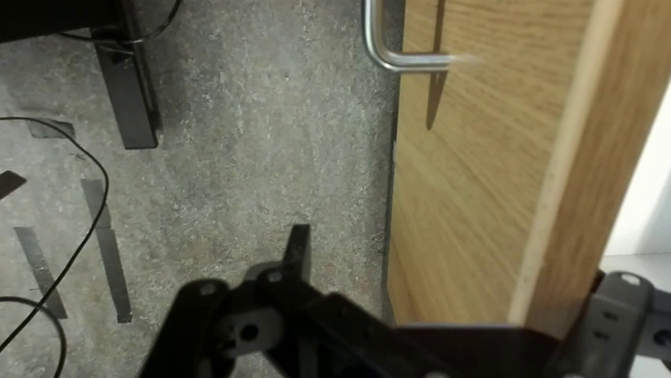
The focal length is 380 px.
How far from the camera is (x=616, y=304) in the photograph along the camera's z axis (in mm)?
96

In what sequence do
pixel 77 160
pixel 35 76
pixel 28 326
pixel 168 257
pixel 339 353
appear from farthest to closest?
pixel 28 326, pixel 168 257, pixel 77 160, pixel 35 76, pixel 339 353

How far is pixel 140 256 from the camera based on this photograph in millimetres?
1087

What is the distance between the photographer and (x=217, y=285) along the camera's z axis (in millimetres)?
109

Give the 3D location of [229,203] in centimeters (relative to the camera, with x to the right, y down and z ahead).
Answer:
(-28.4, 3.8, 102.1)

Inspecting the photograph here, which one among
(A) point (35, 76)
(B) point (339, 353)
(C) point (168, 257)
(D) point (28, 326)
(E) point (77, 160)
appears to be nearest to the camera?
(B) point (339, 353)

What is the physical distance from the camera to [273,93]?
89.2 cm

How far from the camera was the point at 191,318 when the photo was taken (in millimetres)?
96

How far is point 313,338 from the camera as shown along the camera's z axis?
0.092m

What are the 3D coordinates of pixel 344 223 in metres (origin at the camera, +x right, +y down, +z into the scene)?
(0.020, 0.096, 1.071)

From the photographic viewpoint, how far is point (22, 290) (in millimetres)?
1128

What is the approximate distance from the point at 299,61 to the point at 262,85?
0.103 m

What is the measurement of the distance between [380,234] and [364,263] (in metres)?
0.114

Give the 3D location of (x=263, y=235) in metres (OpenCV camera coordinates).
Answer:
(-0.204, 0.128, 1.074)

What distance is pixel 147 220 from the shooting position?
1.031 m

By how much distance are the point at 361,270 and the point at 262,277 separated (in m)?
1.074

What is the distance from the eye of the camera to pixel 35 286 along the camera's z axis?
112.4 centimetres

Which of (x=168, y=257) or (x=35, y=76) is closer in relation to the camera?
(x=35, y=76)

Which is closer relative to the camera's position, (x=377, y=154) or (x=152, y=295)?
(x=377, y=154)

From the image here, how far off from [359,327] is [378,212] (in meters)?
0.979

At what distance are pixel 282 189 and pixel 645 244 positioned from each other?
823mm

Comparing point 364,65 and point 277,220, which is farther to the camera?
point 277,220

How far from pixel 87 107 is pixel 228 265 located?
53.6 cm
